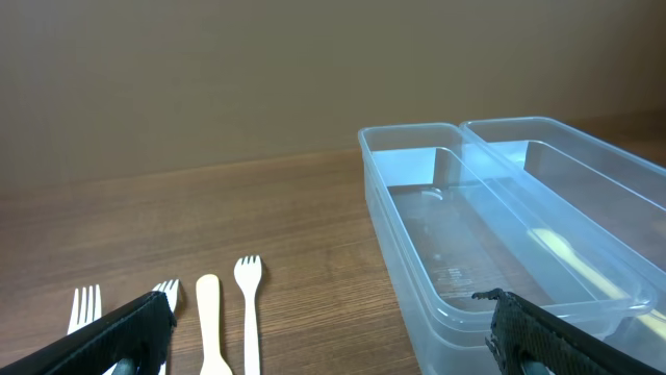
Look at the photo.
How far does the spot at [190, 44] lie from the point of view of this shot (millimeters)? About 503 mm
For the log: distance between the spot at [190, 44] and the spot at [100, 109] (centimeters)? About 17.7 cm
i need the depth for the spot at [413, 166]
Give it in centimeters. About 47.5 cm
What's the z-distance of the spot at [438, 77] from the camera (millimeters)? About 619 mm
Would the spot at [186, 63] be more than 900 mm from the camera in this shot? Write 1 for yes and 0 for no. 0
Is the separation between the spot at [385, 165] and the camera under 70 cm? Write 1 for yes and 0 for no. 1
